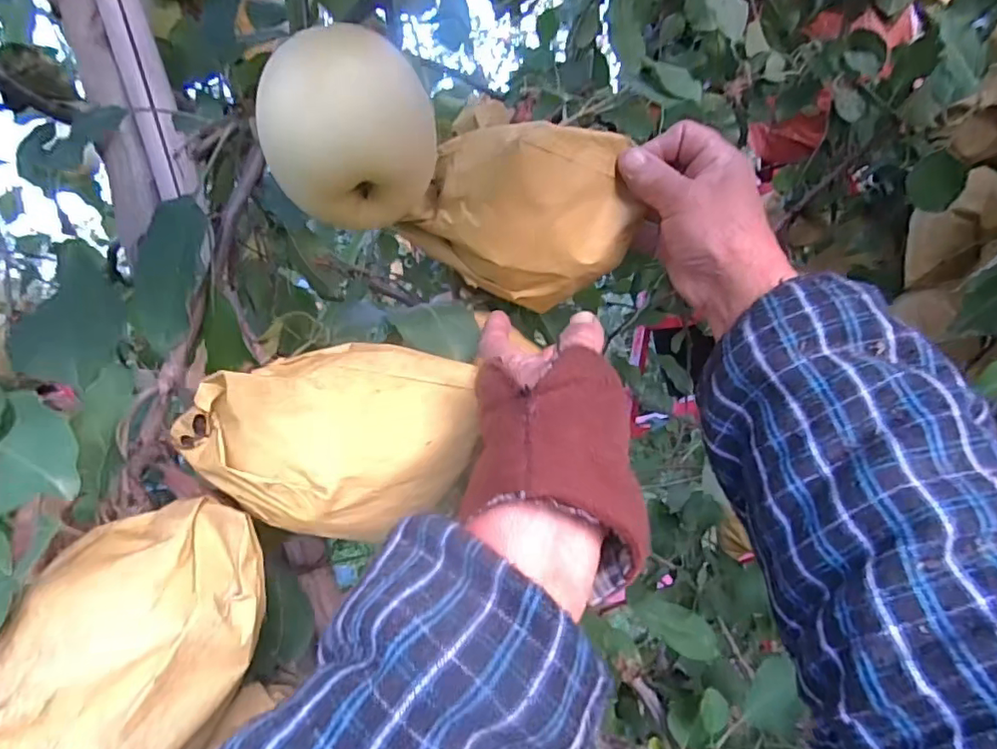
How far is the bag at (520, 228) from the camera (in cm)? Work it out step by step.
Opposite edges: (398, 224), (636, 222)
Real size ≈ 13.1 cm
Size in the image = √((636 - 398)² + (224 - 222)²) = 238 px
Focal length ≈ 570 px
Distance from the camera = focal length × real size / size in the image = 570 × 13.1 / 238 = 31.4 cm
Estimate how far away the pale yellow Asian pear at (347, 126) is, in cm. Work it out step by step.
Opposite edges: (346, 22), (347, 229)
Real size ≈ 9.7 cm
Size in the image = √((347 - 346)² + (229 - 22)²) = 207 px
Distance from the camera = focal length × real size / size in the image = 570 × 9.7 / 207 = 26.7 cm
